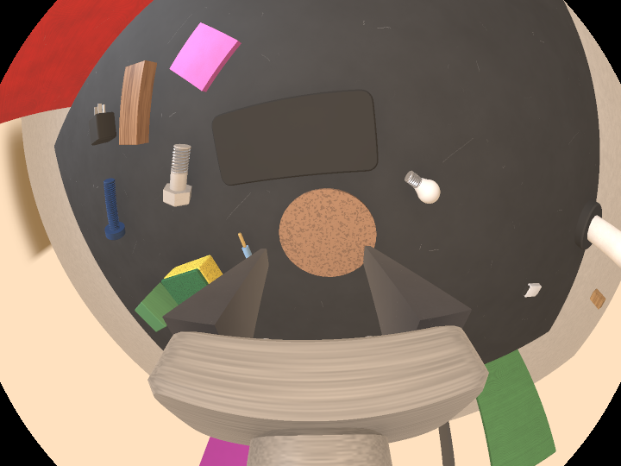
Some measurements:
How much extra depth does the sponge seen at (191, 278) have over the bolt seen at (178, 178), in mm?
Approximately 40 mm.
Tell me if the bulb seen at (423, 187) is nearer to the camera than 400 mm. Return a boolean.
True
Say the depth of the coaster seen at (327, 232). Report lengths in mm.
Close to 215 mm.
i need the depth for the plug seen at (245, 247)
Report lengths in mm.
Looks like 235 mm.
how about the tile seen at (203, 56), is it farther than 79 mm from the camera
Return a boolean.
True
